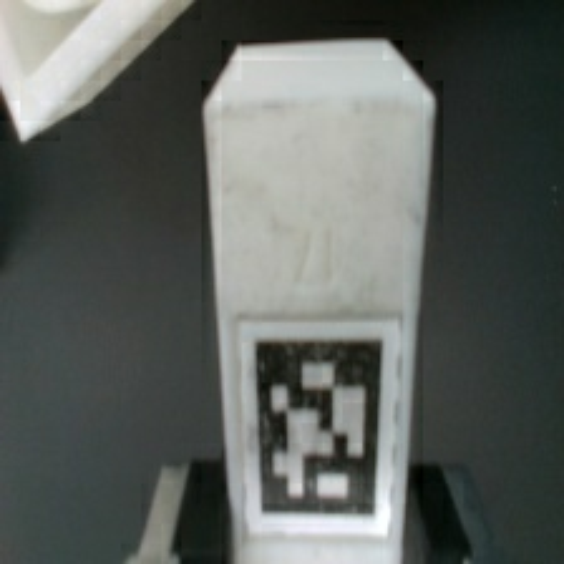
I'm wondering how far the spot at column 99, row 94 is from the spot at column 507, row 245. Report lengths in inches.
5.4 inches

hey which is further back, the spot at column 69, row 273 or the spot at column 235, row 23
the spot at column 69, row 273

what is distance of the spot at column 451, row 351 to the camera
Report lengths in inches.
5.5 inches

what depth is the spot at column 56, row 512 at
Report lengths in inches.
6.9 inches

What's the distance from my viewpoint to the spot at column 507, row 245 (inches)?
5.1 inches

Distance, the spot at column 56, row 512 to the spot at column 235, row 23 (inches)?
5.7 inches

